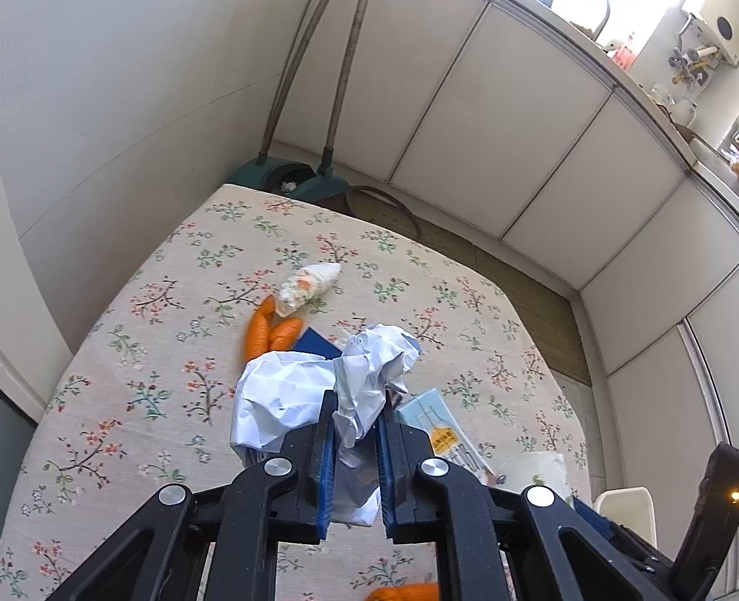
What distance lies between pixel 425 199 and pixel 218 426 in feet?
2.960

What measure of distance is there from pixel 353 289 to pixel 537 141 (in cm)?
76.1

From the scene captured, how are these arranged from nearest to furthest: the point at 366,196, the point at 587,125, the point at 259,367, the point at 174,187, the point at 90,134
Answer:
the point at 259,367 → the point at 90,134 → the point at 174,187 → the point at 587,125 → the point at 366,196

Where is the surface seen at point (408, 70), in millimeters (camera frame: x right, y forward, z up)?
(103, 722, 580)

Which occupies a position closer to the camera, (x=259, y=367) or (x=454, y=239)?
(x=259, y=367)

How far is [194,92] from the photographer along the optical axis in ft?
1.428

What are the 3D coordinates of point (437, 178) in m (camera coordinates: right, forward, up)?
(0.197, 0.936, 0.354)

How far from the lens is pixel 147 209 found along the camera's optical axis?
469 mm

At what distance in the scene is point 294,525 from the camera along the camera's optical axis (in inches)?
2.29

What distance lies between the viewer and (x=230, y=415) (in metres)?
0.252

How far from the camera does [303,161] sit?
0.953 meters

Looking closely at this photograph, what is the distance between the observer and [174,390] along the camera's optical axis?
0.796 feet

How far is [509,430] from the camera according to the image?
35.7 centimetres

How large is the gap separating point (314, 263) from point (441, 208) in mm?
729

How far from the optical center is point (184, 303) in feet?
0.967

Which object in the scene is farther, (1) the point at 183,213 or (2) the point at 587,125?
(2) the point at 587,125

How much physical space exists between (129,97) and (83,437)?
0.390m

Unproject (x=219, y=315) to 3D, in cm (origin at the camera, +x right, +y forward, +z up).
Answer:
(-14.2, 30.2, -1.3)

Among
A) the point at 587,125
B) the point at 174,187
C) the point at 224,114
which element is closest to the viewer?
the point at 174,187

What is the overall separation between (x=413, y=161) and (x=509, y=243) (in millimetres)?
416

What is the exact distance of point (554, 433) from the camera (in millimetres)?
381

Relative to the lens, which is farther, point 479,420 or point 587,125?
point 587,125

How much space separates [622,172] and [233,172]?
3.594 feet
